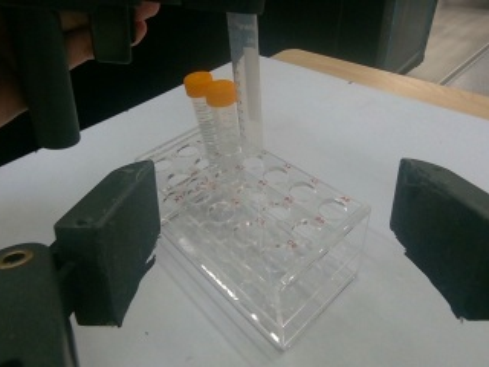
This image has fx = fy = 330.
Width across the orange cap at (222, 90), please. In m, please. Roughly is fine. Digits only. 0.02
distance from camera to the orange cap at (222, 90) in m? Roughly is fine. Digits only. 0.22
